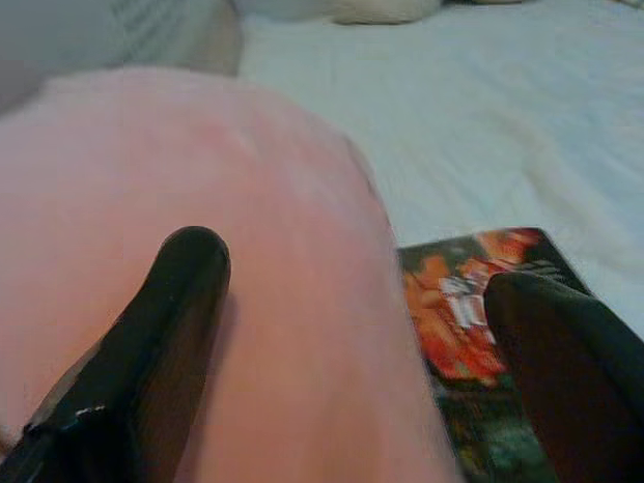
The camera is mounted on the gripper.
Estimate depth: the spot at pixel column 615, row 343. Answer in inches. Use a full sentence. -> Relative to the camera, the spot at pixel column 615, row 343 sits at a depth of 2.7 inches.
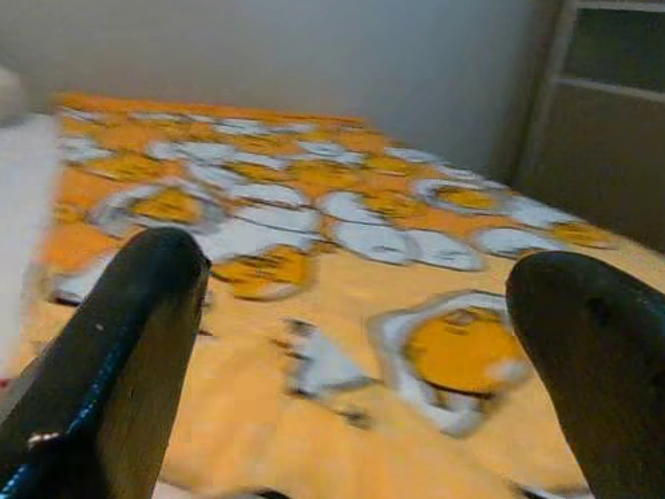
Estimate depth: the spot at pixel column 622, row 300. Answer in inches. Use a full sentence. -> Relative to the camera, the spot at pixel column 622, row 300 sits at a depth of 3.1 inches.
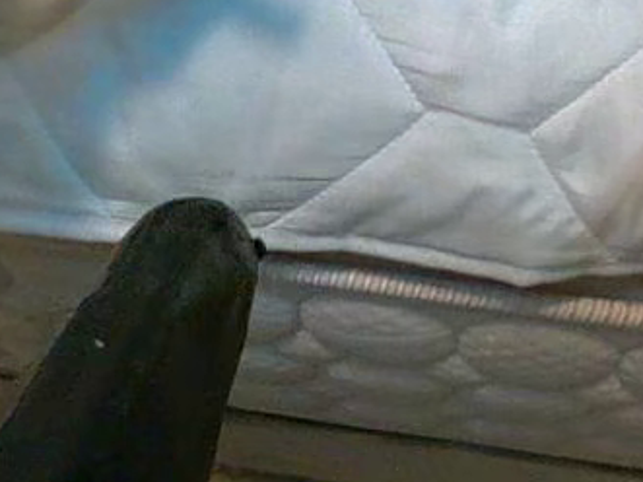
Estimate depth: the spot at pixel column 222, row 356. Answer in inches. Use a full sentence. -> Relative to the camera, the spot at pixel column 222, row 356 sits at a depth of 3.6 inches.
